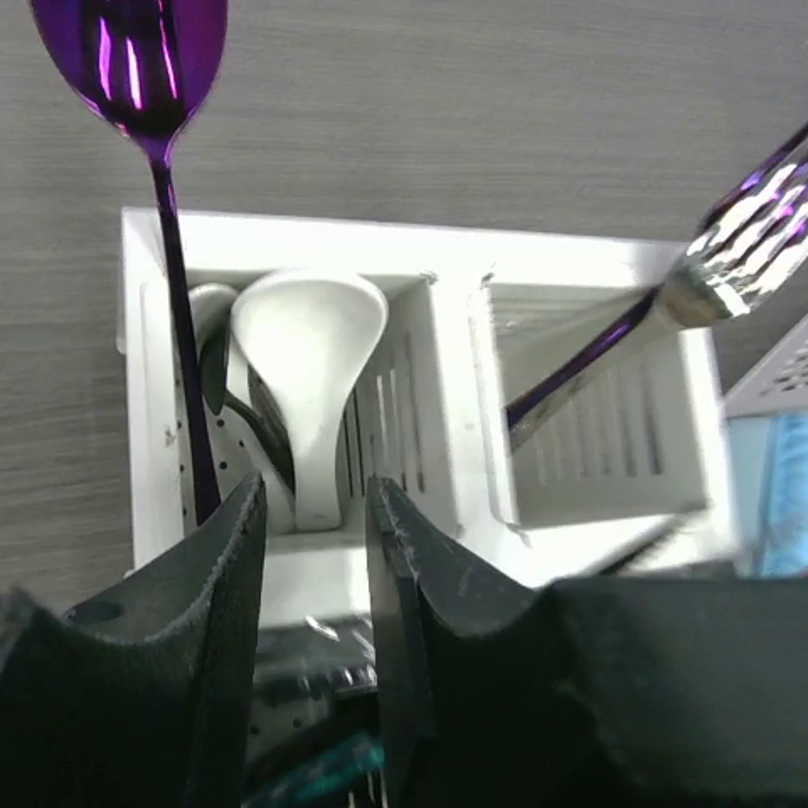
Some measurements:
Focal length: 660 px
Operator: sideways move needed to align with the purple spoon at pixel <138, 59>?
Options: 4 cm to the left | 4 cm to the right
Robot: 4 cm to the left
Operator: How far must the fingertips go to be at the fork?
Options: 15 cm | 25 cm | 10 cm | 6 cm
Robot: 15 cm
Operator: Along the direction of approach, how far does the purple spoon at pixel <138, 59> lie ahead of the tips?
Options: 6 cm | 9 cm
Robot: 6 cm
